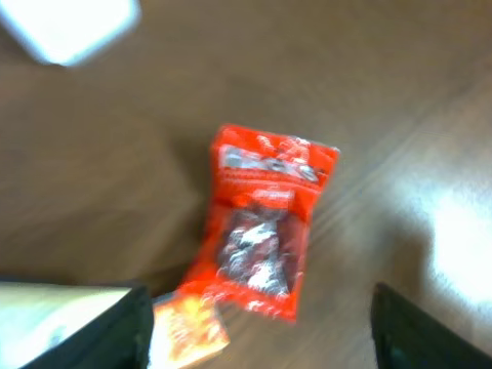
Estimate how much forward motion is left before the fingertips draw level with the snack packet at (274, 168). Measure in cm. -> Approximately 19.8 cm.
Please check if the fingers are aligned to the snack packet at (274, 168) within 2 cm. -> nope
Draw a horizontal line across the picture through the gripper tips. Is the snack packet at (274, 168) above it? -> Yep.
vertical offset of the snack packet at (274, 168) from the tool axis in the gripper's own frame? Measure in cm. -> 4.3 cm down.
